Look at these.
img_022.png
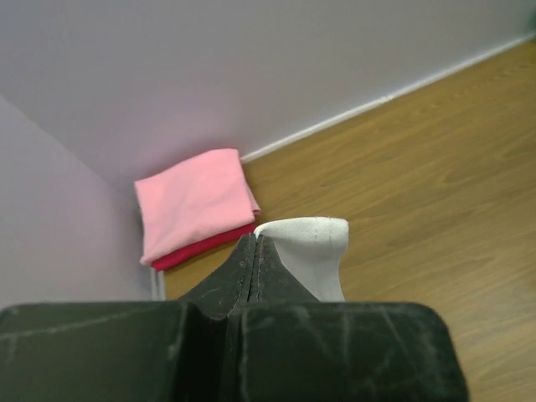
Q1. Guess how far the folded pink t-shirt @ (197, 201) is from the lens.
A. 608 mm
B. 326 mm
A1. A

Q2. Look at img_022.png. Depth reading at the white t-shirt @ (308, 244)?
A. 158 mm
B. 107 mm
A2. A

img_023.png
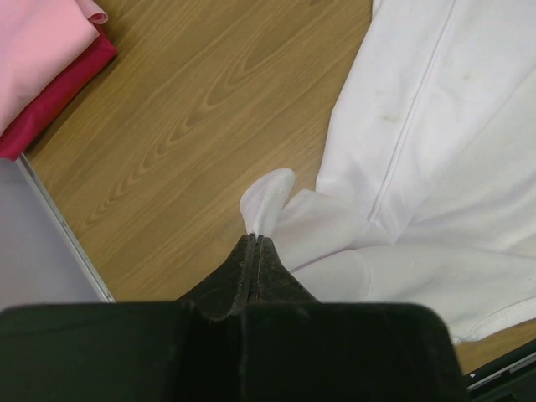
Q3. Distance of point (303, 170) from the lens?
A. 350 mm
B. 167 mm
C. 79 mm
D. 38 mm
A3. A

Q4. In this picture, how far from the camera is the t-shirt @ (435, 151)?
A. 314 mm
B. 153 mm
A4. A

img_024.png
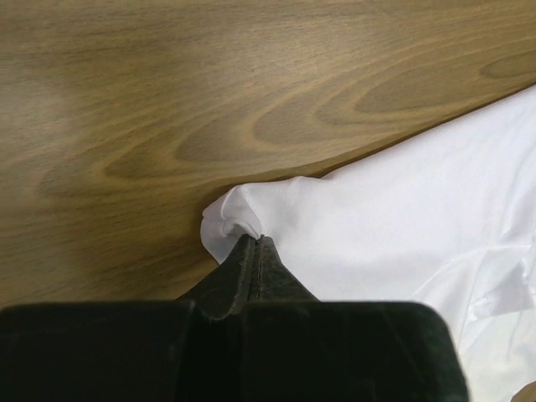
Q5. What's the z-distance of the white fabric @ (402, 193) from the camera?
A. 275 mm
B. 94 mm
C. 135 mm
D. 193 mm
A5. D

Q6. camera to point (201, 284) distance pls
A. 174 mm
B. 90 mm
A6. B

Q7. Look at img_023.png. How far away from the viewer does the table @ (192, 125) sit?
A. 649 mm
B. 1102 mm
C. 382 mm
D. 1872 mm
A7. C

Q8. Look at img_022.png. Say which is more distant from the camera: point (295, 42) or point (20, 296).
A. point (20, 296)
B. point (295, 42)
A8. B

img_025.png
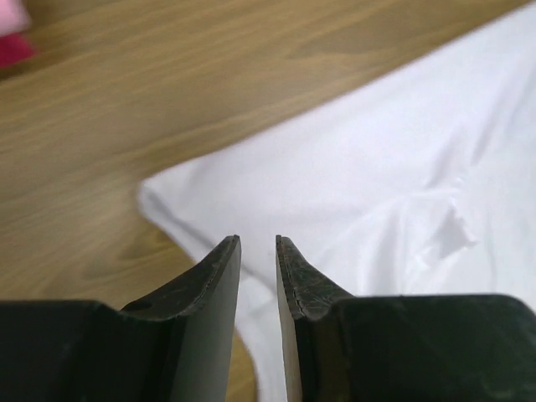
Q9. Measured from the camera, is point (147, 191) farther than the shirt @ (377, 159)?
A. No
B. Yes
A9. A

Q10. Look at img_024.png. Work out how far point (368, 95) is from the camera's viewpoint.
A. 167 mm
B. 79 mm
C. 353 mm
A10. A

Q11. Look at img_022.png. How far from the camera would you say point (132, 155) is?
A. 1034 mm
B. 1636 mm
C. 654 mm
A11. C

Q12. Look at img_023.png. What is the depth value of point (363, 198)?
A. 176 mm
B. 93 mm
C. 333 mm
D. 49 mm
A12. C

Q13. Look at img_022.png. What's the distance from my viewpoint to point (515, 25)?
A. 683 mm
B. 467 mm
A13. A

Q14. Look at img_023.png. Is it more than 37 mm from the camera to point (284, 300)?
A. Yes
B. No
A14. A

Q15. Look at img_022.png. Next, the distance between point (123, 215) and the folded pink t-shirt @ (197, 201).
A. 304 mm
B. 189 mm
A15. B

